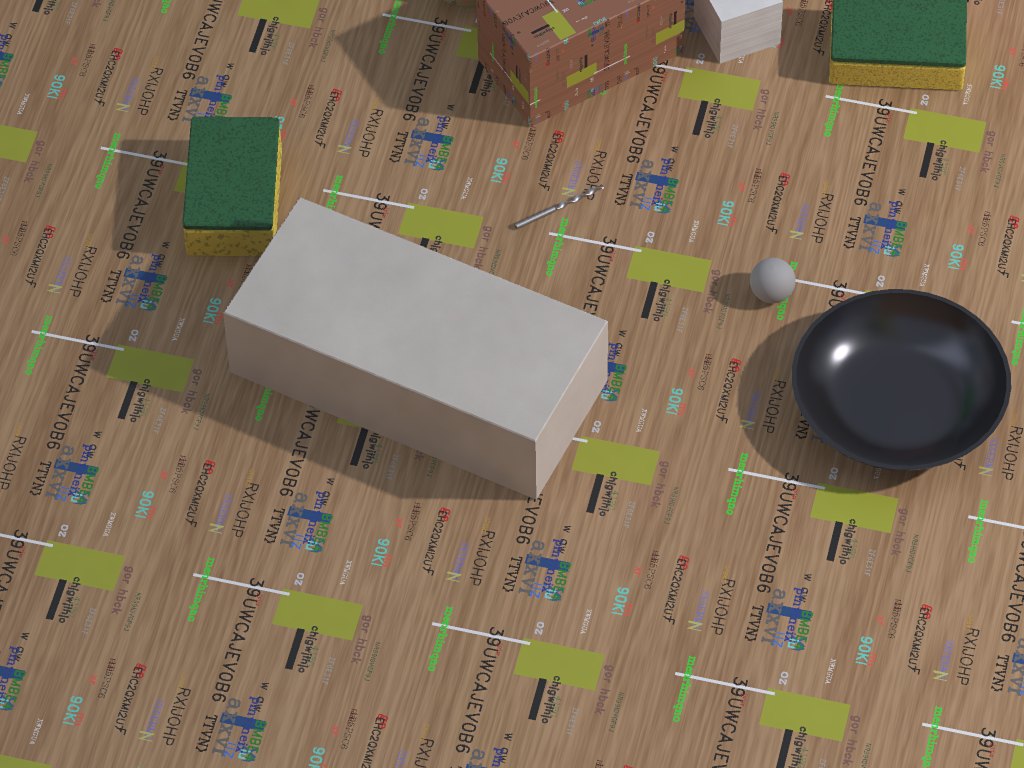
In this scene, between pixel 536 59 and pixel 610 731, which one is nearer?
pixel 610 731

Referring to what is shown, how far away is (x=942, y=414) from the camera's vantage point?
2.783 metres

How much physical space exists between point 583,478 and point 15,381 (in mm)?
376

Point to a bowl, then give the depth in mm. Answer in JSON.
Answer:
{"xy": [901, 379], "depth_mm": 2798}

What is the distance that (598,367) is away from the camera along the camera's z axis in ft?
9.093

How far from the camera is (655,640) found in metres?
2.695

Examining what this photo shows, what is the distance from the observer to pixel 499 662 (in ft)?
8.816

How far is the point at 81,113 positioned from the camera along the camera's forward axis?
2.935 metres

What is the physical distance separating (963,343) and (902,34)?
24.5 cm

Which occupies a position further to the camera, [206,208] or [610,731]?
[206,208]

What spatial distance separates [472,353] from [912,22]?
1.376 feet

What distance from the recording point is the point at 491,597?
271.4cm

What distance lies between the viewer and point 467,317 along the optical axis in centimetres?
275.2

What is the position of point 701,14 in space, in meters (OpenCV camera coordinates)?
(0.129, -0.252, 2.956)

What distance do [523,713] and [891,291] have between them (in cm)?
38.2

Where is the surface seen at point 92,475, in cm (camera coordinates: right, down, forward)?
(-26.8, 5.8, 276.9)

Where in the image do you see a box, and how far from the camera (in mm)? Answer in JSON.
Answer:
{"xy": [417, 347], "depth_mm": 2739}

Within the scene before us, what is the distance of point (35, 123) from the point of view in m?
2.930
